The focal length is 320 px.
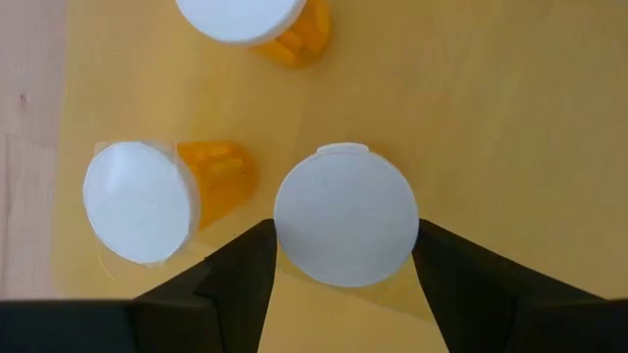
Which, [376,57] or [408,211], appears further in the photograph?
[376,57]

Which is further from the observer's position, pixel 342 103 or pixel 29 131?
pixel 29 131

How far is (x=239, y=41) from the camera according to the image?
96 mm

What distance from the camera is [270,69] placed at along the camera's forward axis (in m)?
0.162

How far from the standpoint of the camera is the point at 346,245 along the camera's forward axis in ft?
0.321

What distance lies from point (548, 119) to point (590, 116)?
17 mm

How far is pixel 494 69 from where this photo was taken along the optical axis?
143 millimetres

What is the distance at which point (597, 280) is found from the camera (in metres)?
0.149

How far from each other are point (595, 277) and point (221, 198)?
0.583 feet

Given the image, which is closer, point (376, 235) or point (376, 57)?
point (376, 235)

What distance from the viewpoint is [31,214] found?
0.209 meters

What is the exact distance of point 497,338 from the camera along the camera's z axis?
2.53 inches

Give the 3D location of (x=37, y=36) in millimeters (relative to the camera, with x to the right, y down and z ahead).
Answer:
(-164, -84, 186)

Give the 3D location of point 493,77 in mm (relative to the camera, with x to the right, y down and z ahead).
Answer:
(80, -46, 144)

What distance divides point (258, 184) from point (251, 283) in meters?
0.099

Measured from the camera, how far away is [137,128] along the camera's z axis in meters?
0.183

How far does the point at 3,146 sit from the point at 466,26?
282 millimetres

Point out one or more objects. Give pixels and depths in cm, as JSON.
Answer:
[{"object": "white-capped bottle", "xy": [345, 227], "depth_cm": 9.7}]
